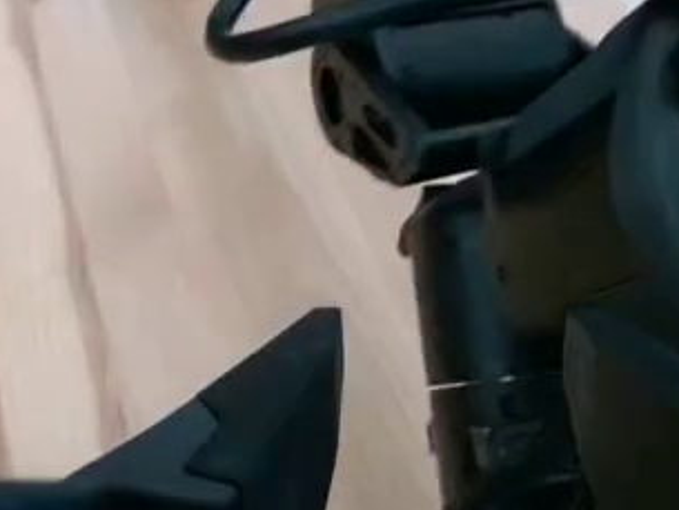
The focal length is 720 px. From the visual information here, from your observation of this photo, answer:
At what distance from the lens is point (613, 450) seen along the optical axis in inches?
3.42

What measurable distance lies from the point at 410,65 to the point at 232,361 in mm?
215

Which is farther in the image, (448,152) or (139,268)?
(139,268)

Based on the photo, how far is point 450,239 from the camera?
0.632 ft

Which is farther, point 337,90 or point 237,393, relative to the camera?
point 337,90

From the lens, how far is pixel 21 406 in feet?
1.07

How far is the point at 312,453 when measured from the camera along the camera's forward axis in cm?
8.4

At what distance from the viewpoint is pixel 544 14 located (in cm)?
17.5

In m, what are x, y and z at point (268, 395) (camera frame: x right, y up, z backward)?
(-0.007, -0.014, -0.076)

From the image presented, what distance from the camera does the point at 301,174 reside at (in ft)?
1.35

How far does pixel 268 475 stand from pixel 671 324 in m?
0.08

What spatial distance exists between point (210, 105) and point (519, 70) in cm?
29.2

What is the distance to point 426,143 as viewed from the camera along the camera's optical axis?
0.17 m

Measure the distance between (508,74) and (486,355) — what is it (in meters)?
0.07

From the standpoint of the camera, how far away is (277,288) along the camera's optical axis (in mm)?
371

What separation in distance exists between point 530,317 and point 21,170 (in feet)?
1.05

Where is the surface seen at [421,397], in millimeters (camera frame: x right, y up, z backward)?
(40, -68, -347)

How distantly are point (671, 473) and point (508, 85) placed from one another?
116mm

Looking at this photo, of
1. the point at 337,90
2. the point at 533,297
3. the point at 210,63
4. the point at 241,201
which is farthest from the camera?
the point at 210,63

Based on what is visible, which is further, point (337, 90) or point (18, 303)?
point (18, 303)

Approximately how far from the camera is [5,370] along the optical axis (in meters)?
0.33

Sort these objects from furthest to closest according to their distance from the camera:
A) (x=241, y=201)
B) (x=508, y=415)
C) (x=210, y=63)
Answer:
(x=210, y=63) → (x=241, y=201) → (x=508, y=415)

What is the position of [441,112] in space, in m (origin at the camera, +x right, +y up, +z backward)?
(0.025, 0.034, -0.170)
